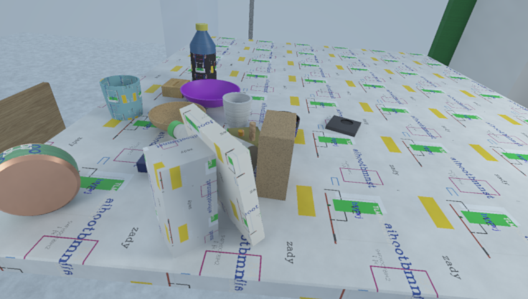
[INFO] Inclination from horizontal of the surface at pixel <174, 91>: 90°
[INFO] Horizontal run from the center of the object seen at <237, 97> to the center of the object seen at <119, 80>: 0.236 m
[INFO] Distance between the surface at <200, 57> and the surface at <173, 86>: 0.098 m
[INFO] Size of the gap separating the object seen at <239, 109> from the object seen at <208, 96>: 0.033 m
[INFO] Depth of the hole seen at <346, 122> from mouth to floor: 0.004 m
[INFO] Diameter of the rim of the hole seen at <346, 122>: 0.028 m
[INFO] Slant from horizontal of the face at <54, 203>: 90°
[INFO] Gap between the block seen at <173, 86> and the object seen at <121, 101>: 0.054 m
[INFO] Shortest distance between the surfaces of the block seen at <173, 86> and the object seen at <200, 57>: 0.009 m
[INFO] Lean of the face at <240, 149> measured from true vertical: 78°
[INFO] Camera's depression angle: 33°
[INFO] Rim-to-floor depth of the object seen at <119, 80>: 0.071 m
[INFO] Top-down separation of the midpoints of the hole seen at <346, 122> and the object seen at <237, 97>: 0.242 m
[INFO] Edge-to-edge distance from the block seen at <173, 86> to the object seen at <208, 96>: 0.008 m
